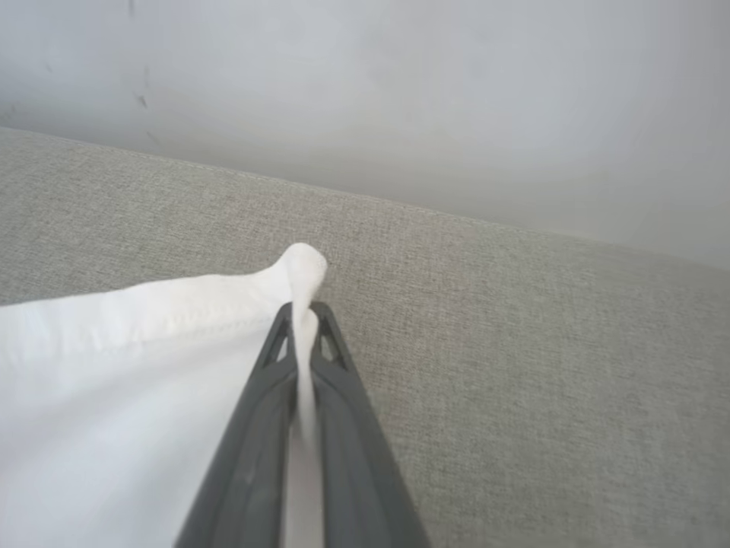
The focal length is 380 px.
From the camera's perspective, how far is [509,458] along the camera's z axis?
0.487ft

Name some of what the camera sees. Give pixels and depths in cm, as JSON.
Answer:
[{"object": "pale wall", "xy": [362, 91], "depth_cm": 28.1}]

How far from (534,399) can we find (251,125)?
11.75 inches

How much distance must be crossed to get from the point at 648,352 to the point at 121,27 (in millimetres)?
395

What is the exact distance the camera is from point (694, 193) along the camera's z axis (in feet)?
1.016

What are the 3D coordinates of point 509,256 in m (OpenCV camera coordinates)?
(0.075, -0.009, 0.208)

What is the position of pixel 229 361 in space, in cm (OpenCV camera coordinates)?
(-5.1, 3.3, 13.6)

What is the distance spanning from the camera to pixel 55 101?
12.74 inches

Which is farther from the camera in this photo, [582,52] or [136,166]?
[582,52]

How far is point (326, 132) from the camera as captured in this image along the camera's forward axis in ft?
1.049

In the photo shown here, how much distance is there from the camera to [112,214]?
181 mm

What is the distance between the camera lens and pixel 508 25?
0.745 feet

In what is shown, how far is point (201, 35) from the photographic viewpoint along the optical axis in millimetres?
259

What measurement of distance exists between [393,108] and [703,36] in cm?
17.9

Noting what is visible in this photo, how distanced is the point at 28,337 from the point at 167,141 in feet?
0.904

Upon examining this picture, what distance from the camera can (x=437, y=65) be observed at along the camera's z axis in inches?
10.06

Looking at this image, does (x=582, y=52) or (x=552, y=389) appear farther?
(x=582, y=52)

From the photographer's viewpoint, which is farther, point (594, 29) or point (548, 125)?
point (548, 125)
